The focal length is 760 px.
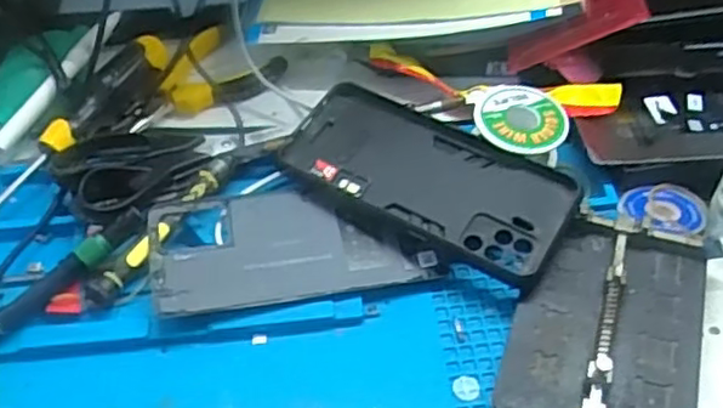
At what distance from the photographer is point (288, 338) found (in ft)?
1.28

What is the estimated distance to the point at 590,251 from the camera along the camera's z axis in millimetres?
409

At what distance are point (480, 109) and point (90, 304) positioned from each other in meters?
0.24

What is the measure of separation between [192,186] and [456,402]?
192mm

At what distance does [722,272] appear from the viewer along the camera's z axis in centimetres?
41.9

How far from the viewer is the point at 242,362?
1.257 ft

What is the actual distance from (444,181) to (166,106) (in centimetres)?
20.0

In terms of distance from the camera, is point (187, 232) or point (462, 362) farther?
point (187, 232)

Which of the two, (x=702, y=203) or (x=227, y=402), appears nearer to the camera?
(x=227, y=402)

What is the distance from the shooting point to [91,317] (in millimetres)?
395

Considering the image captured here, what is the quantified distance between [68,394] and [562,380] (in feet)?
0.78

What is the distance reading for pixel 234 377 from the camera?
1.238 ft

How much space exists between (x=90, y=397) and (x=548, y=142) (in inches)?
10.97

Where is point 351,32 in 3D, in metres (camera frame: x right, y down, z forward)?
(-0.007, -0.114, 0.507)

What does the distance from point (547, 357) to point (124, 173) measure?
0.25m

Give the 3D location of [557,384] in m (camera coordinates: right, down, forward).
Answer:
(0.092, 0.084, 0.356)

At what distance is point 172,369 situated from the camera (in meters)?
0.38

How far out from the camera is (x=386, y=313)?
397 millimetres

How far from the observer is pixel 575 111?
1.548ft

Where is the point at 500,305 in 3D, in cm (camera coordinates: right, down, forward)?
(7.4, 5.4, 40.3)

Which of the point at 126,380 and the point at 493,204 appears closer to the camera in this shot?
the point at 126,380
